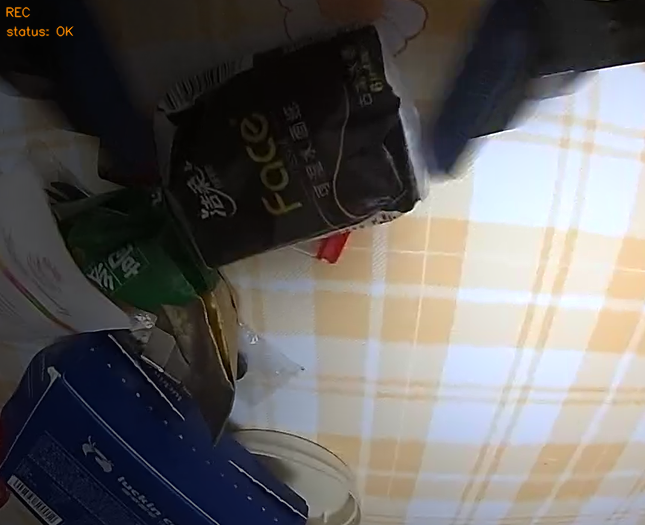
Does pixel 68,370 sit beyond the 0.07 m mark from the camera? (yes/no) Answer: yes
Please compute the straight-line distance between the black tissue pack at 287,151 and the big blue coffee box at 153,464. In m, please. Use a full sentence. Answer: Taking depth into account, the black tissue pack at 287,151 and the big blue coffee box at 153,464 are 0.110 m apart.
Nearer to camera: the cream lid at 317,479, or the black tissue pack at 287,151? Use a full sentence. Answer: For the cream lid at 317,479 versus the black tissue pack at 287,151, closer to the camera is the black tissue pack.
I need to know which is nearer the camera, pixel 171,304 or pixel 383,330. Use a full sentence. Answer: Looking at pixel 171,304 and pixel 383,330, what sits nearer the lens is pixel 171,304.
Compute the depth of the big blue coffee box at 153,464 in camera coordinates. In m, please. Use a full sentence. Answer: The big blue coffee box at 153,464 has a depth from the camera of 0.136 m.
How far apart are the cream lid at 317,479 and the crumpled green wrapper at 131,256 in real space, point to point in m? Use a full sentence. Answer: The real-world distance between the cream lid at 317,479 and the crumpled green wrapper at 131,256 is approximately 0.151 m.
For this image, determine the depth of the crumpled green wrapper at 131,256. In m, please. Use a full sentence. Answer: The camera sees the crumpled green wrapper at 131,256 at a depth of 0.118 m.
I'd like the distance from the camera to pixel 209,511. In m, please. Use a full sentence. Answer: The distance from the camera to pixel 209,511 is 0.140 m.
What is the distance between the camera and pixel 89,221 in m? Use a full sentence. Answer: From the lens, pixel 89,221 is about 0.118 m away.
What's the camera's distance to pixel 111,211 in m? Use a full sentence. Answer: Looking through the camera, pixel 111,211 is about 0.120 m away.
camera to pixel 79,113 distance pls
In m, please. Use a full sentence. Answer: The depth of pixel 79,113 is 0.078 m.
